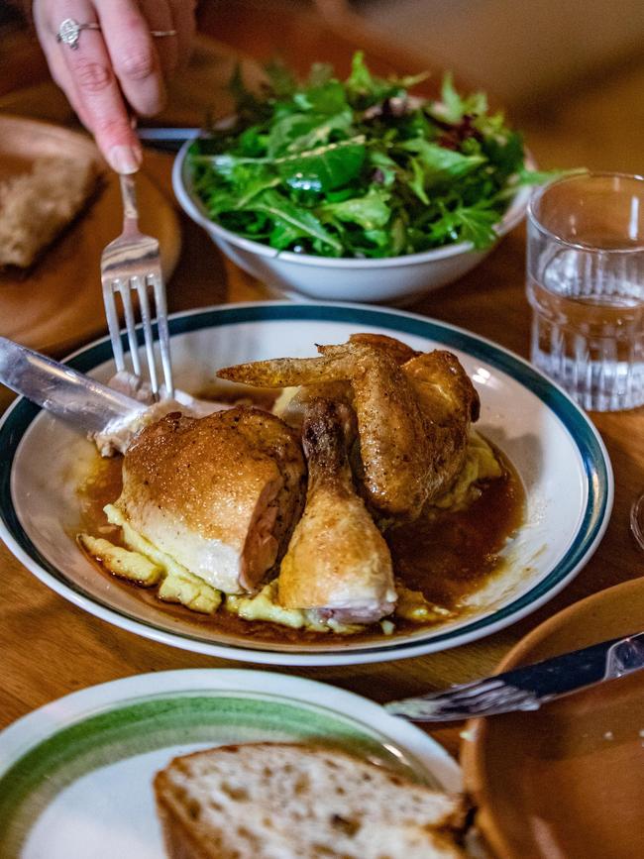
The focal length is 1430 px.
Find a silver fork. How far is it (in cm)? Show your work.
Pixel: (141, 278)
Endpoints: (121, 175), (155, 399)
Size in the image = √((155 - 121)² + (399 - 175)²) = 227 px
Real size ≈ 9.8 cm
Depth = focal length × real size / size in the image = 1430 × 9.8 / 227 = 61.7 cm
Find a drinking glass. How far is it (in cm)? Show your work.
Pixel: (589, 286)
Endpoints: (583, 173), (594, 409)
Size in the image = √((594 - 583)² + (409 - 173)²) = 236 px
Real size ≈ 10.4 cm
Depth = focal length × real size / size in the image = 1430 × 10.4 / 236 = 63.0 cm
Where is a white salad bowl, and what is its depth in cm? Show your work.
Pixel: (342, 270)
Endpoints: (187, 214), (473, 268)
Size in the image = √((473 - 187)² + (268 - 214)²) = 291 px
Real size ≈ 13.3 cm
Depth = focal length × real size / size in the image = 1430 × 13.3 / 291 = 65.4 cm
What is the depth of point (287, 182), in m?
0.672
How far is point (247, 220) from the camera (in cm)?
68.1
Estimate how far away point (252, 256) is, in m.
0.664
